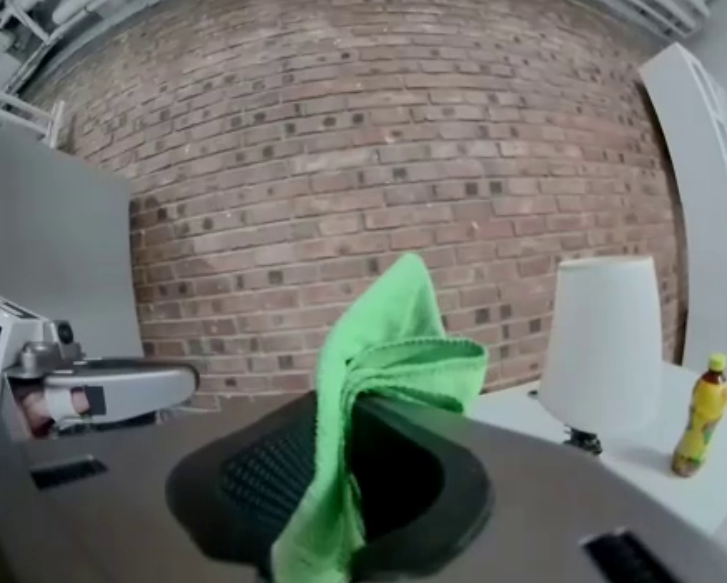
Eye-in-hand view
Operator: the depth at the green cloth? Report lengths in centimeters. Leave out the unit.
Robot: 10.8
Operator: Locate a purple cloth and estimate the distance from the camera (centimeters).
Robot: can't see any purple cloth
